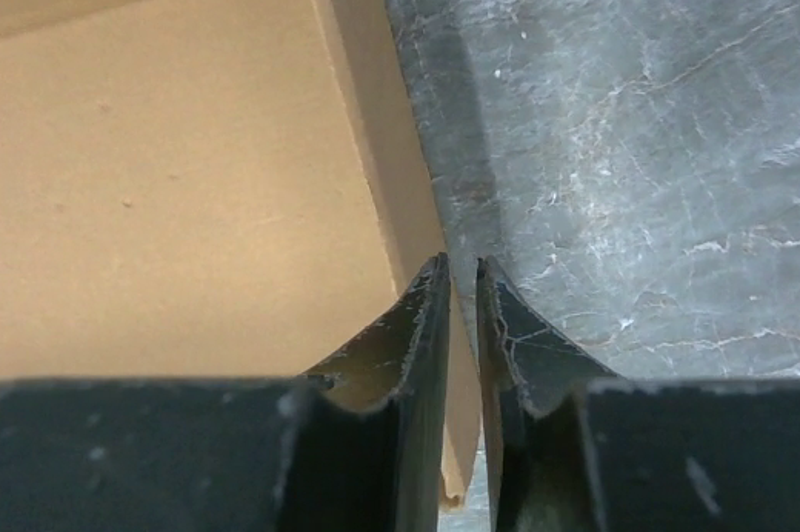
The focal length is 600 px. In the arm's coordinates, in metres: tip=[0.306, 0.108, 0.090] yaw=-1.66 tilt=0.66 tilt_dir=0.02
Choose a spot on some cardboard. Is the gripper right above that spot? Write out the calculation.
Cardboard: at (203, 191)
Spot straight below the gripper: (481, 200)
Offset right in the picture ≈ -0.107 m
Offset up in the picture ≈ 0.002 m
Picture right, in the arm's axes = (cos(yaw), sin(yaw)) = (cos(-1.66), sin(-1.66)) = (-0.089, -0.996)
Picture up, in the arm's axes = (-sin(yaw), cos(yaw)) = (0.996, -0.089)
Move = offset right * picture right + offset up * picture up = -0.107 * (-0.089, -0.996) + 0.002 * (0.996, -0.089) = (0.012, 0.106) m
New position = tip + move = (0.306, 0.108) + (0.012, 0.106) = (0.318, 0.214) m
Distance to move = sqrt(0.012^2 + 0.106^2) = 0.107 m
Lined up (within 0.02 m)? 0.107 >= 0.02, so no
